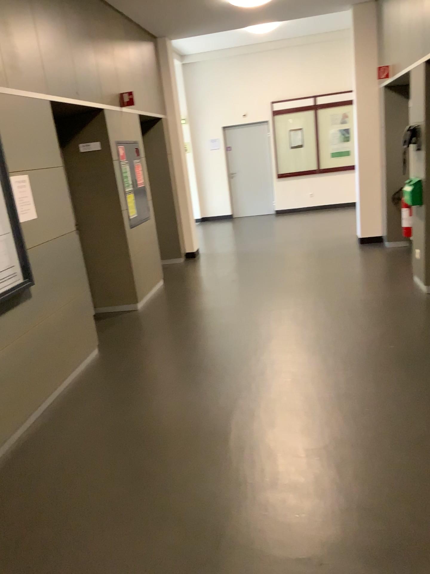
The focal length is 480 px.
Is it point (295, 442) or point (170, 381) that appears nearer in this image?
point (295, 442)

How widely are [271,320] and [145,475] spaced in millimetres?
2206

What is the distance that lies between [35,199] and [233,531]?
8.23 feet

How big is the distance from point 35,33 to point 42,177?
1.08 meters

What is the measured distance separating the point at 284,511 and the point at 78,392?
190cm

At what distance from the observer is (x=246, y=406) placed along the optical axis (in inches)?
119

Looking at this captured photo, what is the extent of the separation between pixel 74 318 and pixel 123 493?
1.79 m

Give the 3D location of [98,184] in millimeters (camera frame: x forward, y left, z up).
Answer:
(4875, 1184, 992)

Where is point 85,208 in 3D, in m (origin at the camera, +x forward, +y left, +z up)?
(4.88, 1.32, 0.74)

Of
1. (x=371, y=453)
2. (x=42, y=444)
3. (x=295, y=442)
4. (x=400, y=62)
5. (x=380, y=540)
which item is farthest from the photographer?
(x=400, y=62)

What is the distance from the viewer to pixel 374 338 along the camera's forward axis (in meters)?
3.77

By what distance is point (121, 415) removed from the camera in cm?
309

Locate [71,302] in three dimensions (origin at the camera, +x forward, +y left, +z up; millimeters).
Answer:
(3816, 1142, -176)

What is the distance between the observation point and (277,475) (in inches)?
92.8

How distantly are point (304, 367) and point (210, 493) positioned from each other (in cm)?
139

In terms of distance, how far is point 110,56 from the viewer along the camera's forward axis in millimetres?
4898

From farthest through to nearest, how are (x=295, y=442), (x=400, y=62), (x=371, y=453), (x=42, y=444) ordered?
(x=400, y=62)
(x=42, y=444)
(x=295, y=442)
(x=371, y=453)

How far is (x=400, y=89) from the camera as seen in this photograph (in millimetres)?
4887

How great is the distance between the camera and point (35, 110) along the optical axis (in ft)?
11.2

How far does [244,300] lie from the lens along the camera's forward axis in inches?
197

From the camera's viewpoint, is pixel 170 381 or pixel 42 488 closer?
pixel 42 488

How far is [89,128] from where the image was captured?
4746mm

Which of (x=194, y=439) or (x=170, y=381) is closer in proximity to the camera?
(x=194, y=439)
